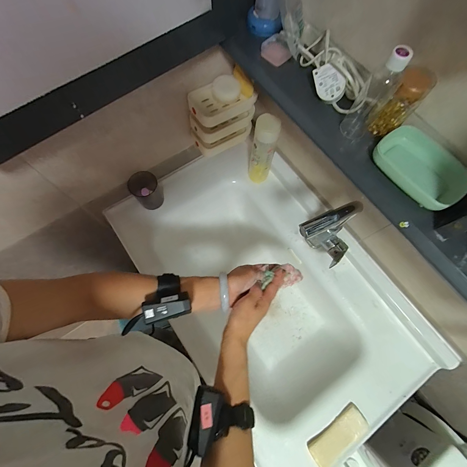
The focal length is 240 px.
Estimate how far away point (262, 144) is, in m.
0.615
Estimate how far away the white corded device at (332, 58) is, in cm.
39.0
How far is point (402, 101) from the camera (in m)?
0.319
